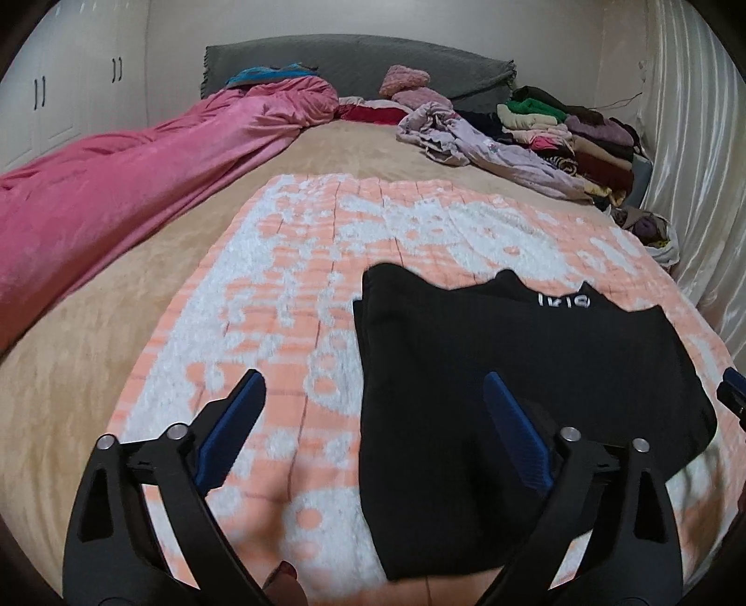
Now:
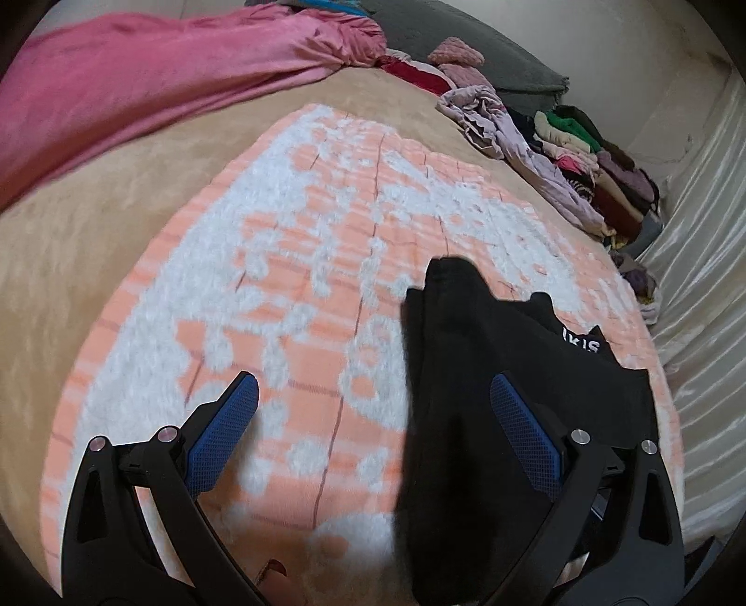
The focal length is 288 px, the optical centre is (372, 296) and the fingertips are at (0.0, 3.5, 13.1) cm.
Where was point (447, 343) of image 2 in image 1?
[376, 337]
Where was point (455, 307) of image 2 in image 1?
[380, 305]
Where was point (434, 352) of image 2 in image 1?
[368, 348]
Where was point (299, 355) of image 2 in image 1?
[272, 370]
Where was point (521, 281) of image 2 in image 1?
[488, 267]
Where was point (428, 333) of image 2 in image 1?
[363, 333]
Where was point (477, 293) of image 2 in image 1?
[404, 288]
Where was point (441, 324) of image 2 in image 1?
[370, 324]
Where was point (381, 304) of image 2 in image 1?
[337, 321]
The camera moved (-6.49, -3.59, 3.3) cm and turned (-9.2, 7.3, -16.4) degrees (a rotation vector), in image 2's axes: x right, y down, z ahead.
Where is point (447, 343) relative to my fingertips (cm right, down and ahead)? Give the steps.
In image 1: (376, 337)
Lens distortion: small
Corrected for the turn = (376, 337) rotated by (9.2, -7.3, 16.4) degrees = (335, 285)
Shift in x = 335 - 447 = -112 px
Pixels from centre = 335 - 372 = -37 px
Depth = (focal length * move right - pixels from centre * move ahead) / shift = (288 * (-6.49) - (-37) * 3.3) / (-112) = (-1869.12 - (-122.1)) / (-112) = -1747.02 / (-112) = 15.6 cm
Right of the camera = (x - centre x) * depth / focal length = (447 - 372) * 15.6 / 288 = 4.1 cm
Down from the camera = (y - centre y) * depth / focal length = (343 - 296) * 15.6 / 288 = 2.5 cm
From the fingertips = (right, down, depth) - fingertips = (4.1, 2.5, 15.6) - (0.0, 3.5, 13.1) = (4.1, -1.0, 2.5) cm
Between the fingers? no
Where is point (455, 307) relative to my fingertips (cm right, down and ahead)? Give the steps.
In image 1: (380, 305)
Lens distortion: small
Corrected for the turn = (380, 305) rotated by (9.2, -7.3, 16.4) degrees = (347, 256)
Shift in x = 347 - 455 = -108 px
Pixels from centre = 347 - 372 = -25 px
Depth = (focal length * move right - pixels from centre * move ahead) / shift = (288 * (-6.49) - (-25) * 3.3) / (-108) = (-1869.12 - (-82.5)) / (-108) = -1786.62 / (-108) = 16.5 cm
Right of the camera = (x - centre x) * depth / focal length = (455 - 372) * 16.5 / 288 = 4.8 cm
Down from the camera = (y - centre y) * depth / focal length = (307 - 296) * 16.5 / 288 = 0.6 cm
From the fingertips = (right, down, depth) - fingertips = (4.8, 0.6, 16.5) - (0.0, 3.5, 13.1) = (4.8, -2.9, 3.4) cm
Between the fingers? no
